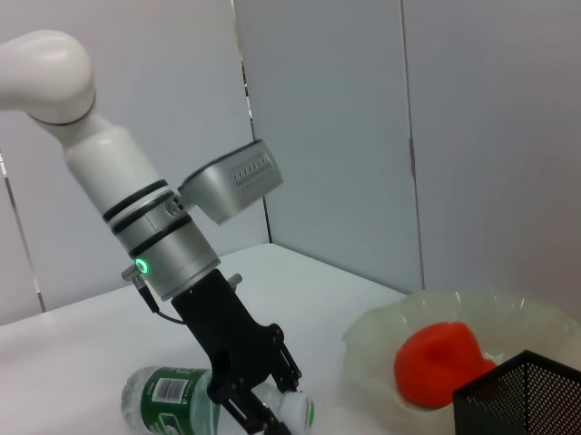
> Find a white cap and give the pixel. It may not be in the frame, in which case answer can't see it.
(297, 412)
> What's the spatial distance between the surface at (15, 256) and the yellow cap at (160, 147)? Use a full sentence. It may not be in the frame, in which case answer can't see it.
can't see it
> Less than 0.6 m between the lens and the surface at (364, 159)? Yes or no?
No.
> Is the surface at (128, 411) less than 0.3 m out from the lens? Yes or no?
No.
